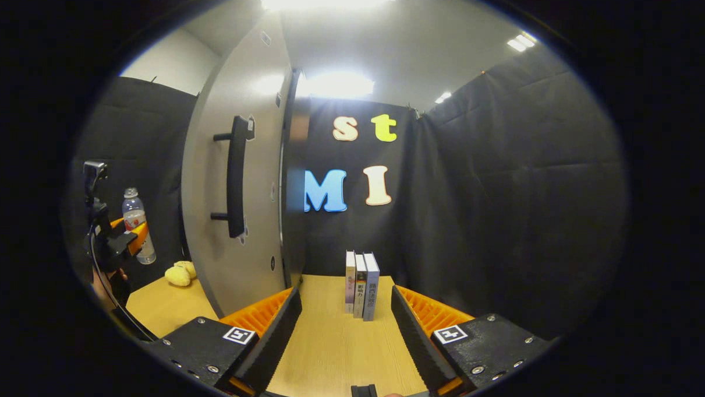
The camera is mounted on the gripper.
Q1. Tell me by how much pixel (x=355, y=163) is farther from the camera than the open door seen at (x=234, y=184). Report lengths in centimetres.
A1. 102.9 cm

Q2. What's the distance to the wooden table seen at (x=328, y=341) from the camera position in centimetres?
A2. 38.3 cm

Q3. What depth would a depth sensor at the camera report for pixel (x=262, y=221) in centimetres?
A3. 33.5 cm

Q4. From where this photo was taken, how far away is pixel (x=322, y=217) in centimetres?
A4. 107.4 cm

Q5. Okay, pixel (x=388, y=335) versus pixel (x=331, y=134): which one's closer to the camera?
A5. Pixel (x=388, y=335)

